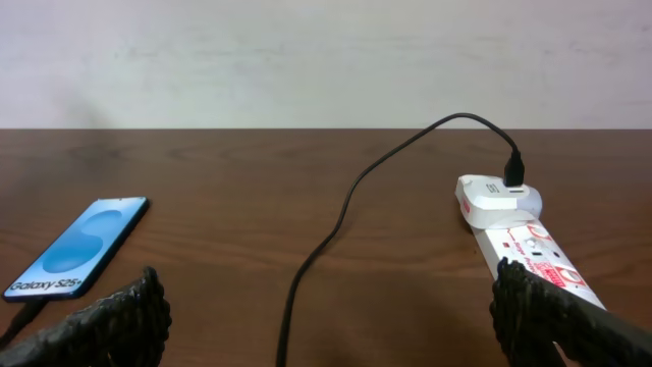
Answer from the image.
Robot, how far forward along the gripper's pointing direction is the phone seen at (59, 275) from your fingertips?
around 17.8 cm
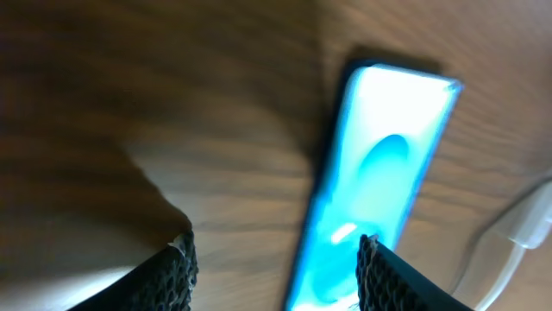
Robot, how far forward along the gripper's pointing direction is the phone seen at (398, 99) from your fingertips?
around 4.2 cm
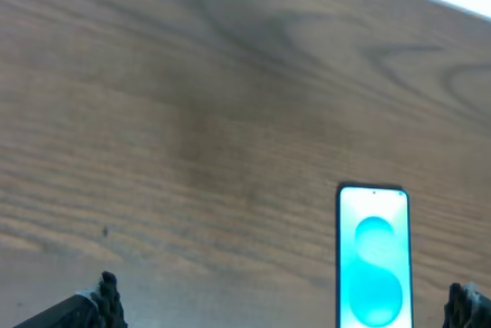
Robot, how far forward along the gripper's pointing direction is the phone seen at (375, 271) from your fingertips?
around 19.5 cm
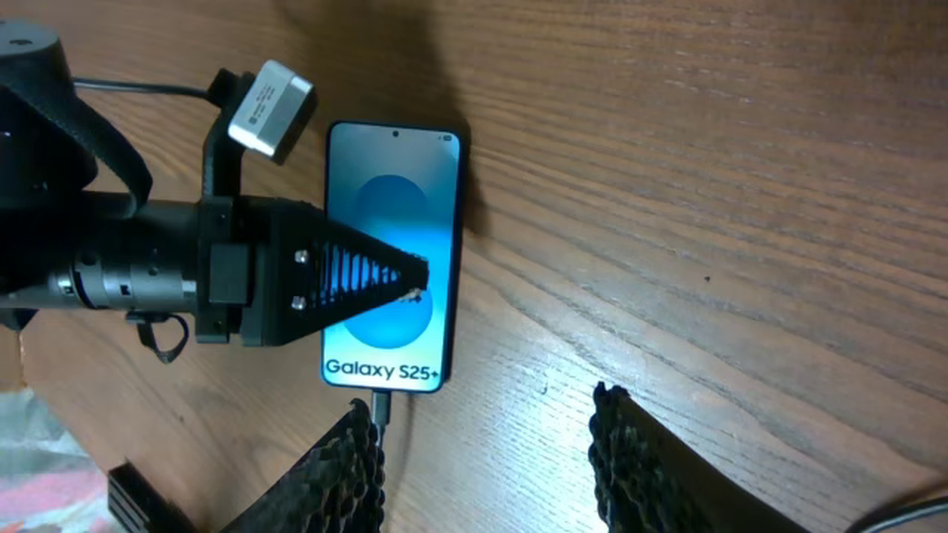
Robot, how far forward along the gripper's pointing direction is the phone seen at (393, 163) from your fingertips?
around 19.5 cm
